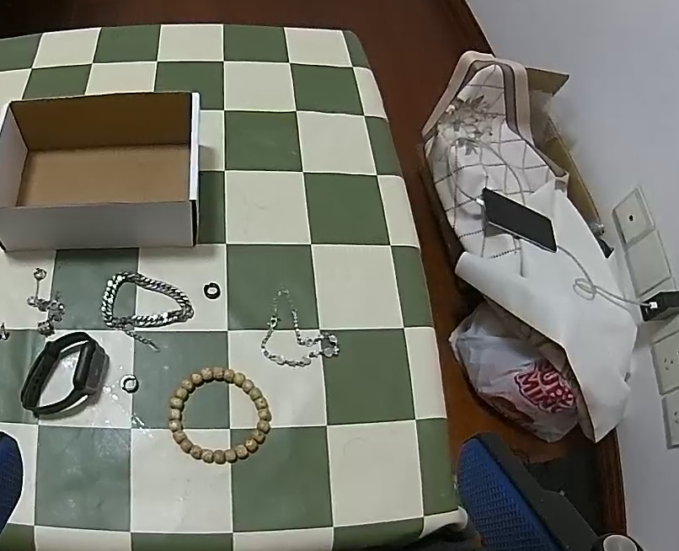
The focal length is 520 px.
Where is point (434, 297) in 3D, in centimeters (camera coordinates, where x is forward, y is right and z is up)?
(100.7, 18.6, -4.3)

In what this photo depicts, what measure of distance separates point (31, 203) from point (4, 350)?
5.72 inches

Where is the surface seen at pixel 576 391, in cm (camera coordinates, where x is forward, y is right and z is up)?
(73.1, 37.2, -17.2)

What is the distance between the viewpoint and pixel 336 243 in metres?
0.474

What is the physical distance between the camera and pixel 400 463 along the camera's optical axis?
1.314ft

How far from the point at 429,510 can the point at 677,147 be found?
732 millimetres

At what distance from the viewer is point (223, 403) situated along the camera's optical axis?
0.388m

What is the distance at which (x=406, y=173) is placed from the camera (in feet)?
3.705

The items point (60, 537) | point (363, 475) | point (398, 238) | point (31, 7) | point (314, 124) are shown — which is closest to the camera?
point (60, 537)

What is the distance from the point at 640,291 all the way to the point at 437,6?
1110 millimetres

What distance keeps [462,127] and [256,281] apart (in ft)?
2.058

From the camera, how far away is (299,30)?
60.0cm

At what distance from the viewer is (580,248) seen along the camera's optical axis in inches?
34.00

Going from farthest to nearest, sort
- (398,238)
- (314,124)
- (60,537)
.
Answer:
(314,124), (398,238), (60,537)

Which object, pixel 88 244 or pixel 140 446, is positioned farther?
pixel 88 244

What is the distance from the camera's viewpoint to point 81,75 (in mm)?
498

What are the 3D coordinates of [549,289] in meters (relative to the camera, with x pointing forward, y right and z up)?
(0.773, 0.334, -0.020)

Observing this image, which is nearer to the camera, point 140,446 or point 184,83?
point 140,446

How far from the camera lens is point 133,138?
1.512 feet

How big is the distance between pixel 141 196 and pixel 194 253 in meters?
0.076

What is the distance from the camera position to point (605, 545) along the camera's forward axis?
0.235 ft

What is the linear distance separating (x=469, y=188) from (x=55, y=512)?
774mm

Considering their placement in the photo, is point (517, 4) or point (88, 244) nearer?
point (88, 244)
